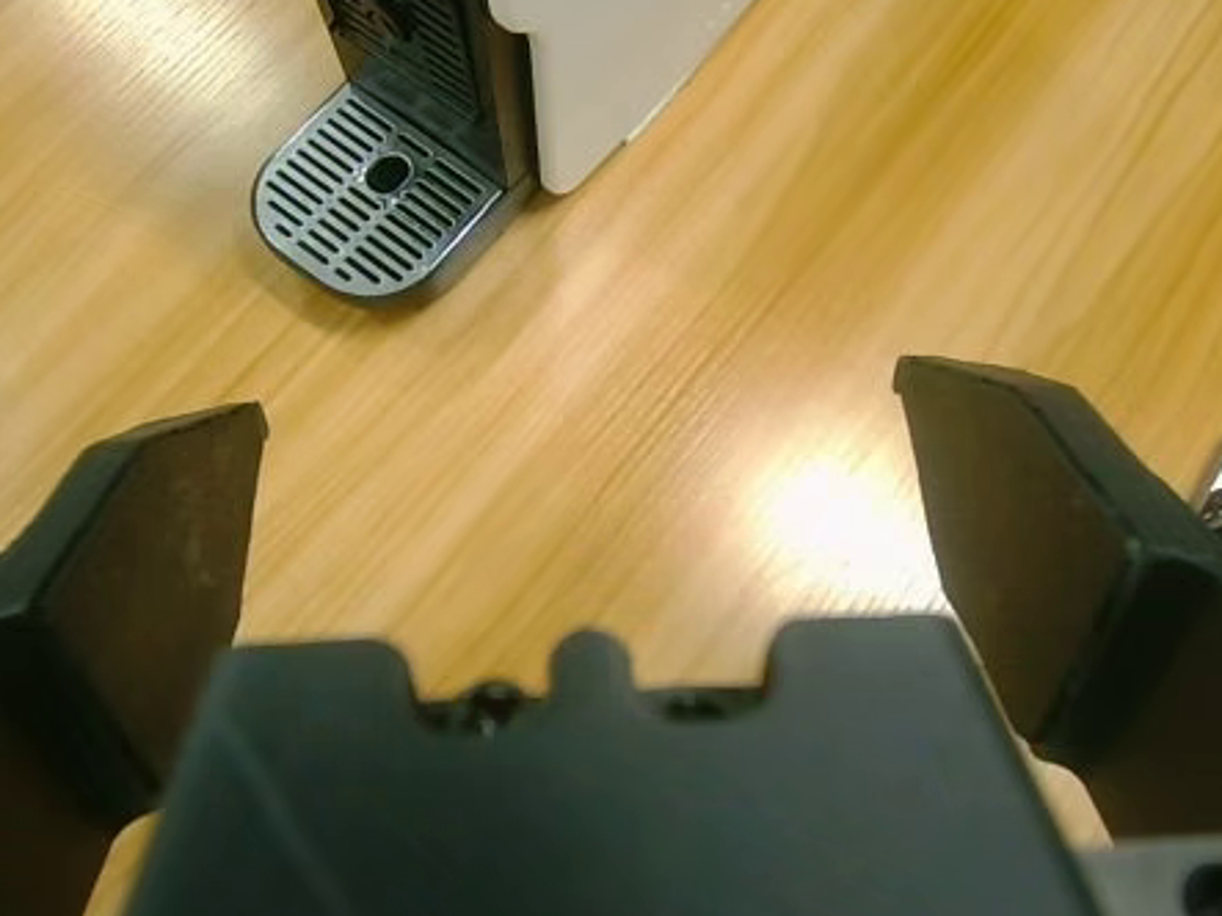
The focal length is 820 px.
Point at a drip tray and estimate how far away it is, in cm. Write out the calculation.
Pixel: (371, 205)
Opposite edges: (279, 151), (467, 262)
Span in the image = sqrt((467 - 279)^2 + (262 - 151)^2) = 218 px
Physical span: about 8.7 cm
Distance from the camera = focal length * physical span / span in the image = 820 * 8.7 / 218 = 32.7 cm
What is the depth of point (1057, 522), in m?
0.09
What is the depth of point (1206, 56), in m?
0.37
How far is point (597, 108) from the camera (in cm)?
31.2
